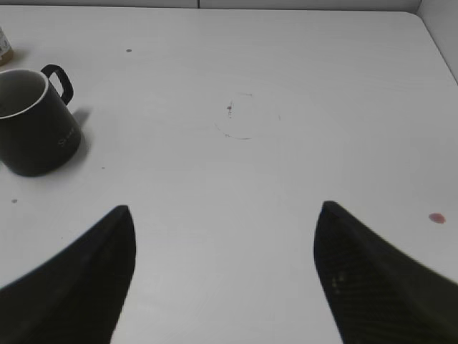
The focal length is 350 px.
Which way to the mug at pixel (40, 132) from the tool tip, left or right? Left
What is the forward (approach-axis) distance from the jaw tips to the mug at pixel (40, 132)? About 24 centimeters
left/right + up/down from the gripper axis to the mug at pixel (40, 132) Left 19 centimeters, down 5 centimeters
